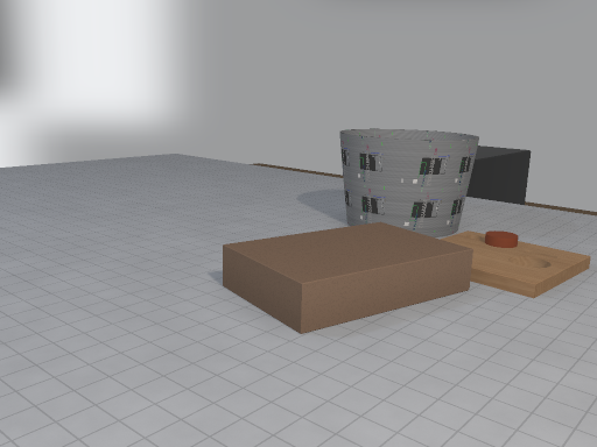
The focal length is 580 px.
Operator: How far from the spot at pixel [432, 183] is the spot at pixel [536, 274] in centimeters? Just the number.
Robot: 22.8
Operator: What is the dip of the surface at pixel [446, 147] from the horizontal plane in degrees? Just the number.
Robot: 85
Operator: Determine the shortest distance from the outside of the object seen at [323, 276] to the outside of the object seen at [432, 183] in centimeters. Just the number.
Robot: 10.9
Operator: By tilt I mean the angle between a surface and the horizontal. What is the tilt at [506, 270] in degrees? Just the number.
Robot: 1
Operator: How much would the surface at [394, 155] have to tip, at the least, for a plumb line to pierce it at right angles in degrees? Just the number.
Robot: 83
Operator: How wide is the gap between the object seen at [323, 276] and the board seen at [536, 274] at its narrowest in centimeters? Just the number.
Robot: 1.0
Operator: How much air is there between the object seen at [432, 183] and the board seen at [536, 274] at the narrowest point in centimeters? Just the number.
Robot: 3.5
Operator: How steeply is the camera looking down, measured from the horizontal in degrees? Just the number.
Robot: 13
